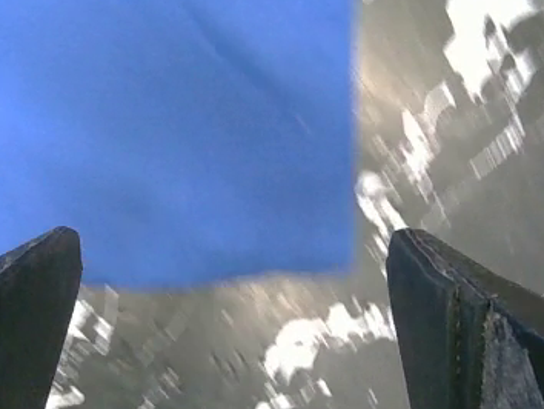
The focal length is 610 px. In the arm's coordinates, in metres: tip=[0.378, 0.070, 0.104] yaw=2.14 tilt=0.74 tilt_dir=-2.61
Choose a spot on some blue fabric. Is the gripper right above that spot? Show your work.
Blue fabric: pixel (60, 9)
Spot straight below the gripper: (229, 181)
Error right in the image ≈ -0.063 m
Error up in the image ≈ 0.064 m
Image right, in the arm's axes = (cos(yaw), sin(yaw)) = (cos(2.14), sin(2.14)) = (-0.539, 0.842)
Image up, in the arm's axes = (-sin(yaw), cos(yaw)) = (-0.842, -0.539)
Move = error right × image right + error up × image up = -0.063 × (-0.539, 0.842) + 0.064 × (-0.842, -0.539) = (-0.020, -0.088) m
New position = tip + move = (0.378, 0.070) + (-0.020, -0.088) = (0.358, -0.018) m
Distance to move = √((-0.020)² + (-0.088)²) = 0.090 m
Lined up (within 0.02 m)? 0.090 ≥ 0.02, so no
